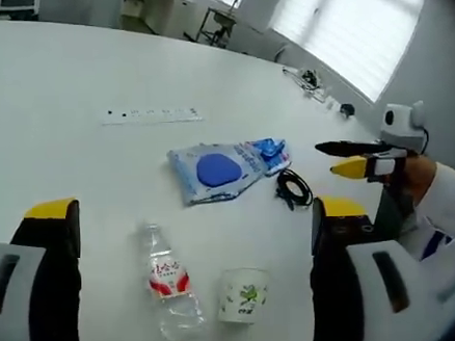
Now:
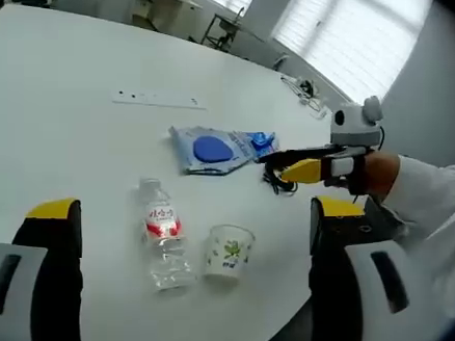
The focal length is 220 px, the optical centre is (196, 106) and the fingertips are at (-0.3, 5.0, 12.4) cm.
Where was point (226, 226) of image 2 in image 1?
[241, 269]
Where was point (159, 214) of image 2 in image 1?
[162, 269]
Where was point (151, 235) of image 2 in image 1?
[155, 293]
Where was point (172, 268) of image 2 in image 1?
[182, 321]
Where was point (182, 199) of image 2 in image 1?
[188, 237]
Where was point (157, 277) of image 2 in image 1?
[165, 329]
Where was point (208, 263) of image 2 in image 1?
[222, 310]
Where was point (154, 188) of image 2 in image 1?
[155, 235]
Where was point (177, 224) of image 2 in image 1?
[184, 277]
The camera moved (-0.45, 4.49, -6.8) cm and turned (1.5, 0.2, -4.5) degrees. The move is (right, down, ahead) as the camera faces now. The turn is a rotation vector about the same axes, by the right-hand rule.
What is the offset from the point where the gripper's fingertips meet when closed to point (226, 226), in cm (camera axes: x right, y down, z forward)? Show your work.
Same point in image 1: (241, 269)
Lens distortion: too large to triangulate
Depth ≈ 28.3 cm
Right of the camera ≈ 4.4 cm
Down from the camera ≈ 17.4 cm
From the fingertips = (right, down, depth) - fingertips = (4.4, 17.4, 28.3) - (-0.3, 5.0, 12.4) = (4.7, 12.4, 15.9) cm
Between the fingers? no
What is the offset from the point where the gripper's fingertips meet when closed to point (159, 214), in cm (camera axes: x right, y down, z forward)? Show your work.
Same point in image 1: (162, 269)
Lens distortion: too large to triangulate
Depth ≈ 25.9 cm
Right of the camera ≈ -4.8 cm
Down from the camera ≈ 14.1 cm
From the fingertips = (right, down, depth) - fingertips = (-4.8, 14.1, 25.9) - (-0.3, 5.0, 12.4) = (-4.5, 9.1, 13.5) cm
Between the fingers? no
